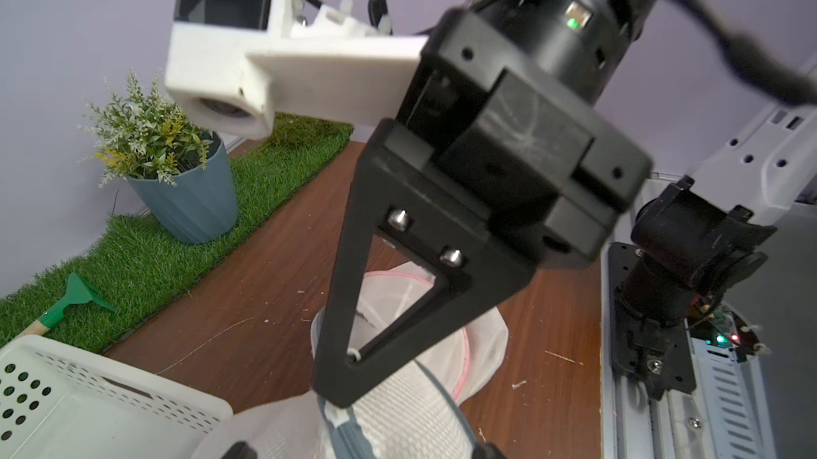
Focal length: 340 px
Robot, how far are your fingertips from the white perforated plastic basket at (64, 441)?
40.5 cm
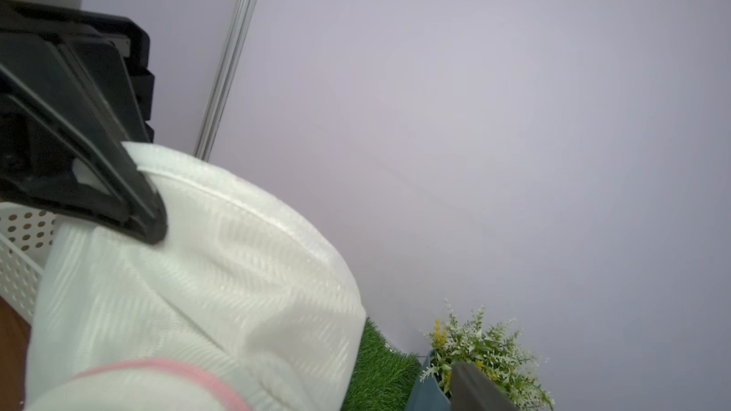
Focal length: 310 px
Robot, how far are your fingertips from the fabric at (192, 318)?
5.4 cm
